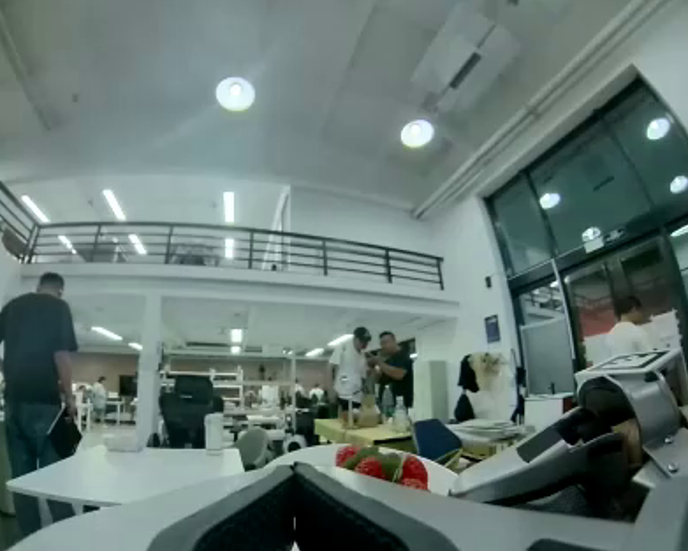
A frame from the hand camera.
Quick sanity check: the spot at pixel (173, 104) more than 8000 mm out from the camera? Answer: No
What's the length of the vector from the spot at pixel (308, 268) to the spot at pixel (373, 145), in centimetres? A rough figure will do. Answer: roughly 300 cm
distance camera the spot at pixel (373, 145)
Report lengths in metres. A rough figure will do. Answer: The depth is 5.57 m.
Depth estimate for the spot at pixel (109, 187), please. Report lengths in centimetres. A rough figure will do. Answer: I'd estimate 462 cm.
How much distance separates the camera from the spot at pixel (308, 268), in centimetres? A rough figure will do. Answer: Its depth is about 467 cm.
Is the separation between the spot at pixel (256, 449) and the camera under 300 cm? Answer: Yes
